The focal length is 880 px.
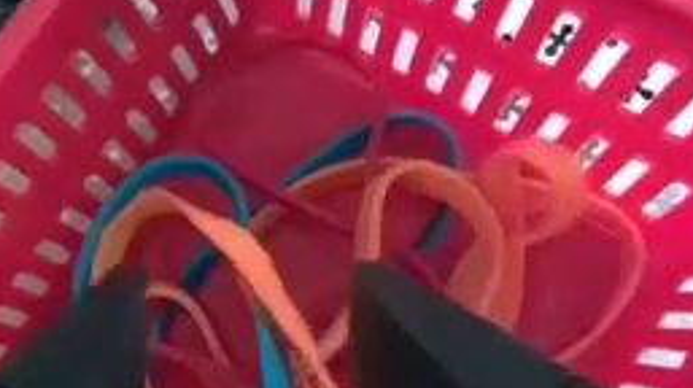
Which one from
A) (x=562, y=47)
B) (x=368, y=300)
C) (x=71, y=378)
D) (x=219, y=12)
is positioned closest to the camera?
(x=71, y=378)

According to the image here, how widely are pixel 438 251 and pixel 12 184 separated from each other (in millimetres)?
76

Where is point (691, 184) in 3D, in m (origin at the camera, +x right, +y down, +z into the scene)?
(0.052, -0.002, 0.146)

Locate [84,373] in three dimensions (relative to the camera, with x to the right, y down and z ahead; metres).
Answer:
(-0.022, 0.015, 0.072)

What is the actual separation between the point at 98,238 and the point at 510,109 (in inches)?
2.91

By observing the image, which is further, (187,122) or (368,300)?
(187,122)

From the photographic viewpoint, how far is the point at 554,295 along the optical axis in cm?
16.1

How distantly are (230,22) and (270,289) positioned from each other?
0.053 metres

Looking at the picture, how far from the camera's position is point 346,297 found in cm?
15.8

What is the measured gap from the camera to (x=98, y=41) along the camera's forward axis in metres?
0.130

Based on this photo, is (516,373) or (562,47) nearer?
(516,373)

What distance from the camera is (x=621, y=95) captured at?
0.138m

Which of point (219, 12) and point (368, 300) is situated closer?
point (368, 300)

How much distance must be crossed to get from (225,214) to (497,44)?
5.4 centimetres

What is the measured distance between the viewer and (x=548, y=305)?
0.161 metres

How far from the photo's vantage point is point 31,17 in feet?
0.384

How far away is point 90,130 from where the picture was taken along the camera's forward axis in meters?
0.140

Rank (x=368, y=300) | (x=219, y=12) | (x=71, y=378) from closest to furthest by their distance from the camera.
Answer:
(x=71, y=378) < (x=368, y=300) < (x=219, y=12)

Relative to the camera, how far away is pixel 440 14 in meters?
0.144

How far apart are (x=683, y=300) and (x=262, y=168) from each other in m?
0.074

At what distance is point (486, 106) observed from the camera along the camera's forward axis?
0.157 meters

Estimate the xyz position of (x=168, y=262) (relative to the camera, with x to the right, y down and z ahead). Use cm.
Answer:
(-3.2, 1.2, 15.4)

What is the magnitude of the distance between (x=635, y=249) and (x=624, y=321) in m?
0.013
